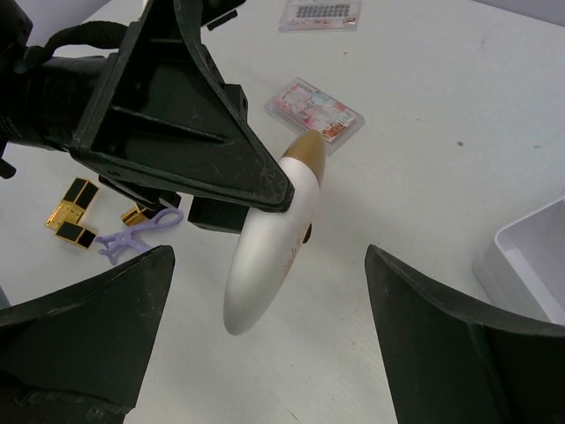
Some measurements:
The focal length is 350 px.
(1) How big is the gap between the gripper tips and the white tube? Measure in centimeters.
Solution: 1.5cm.
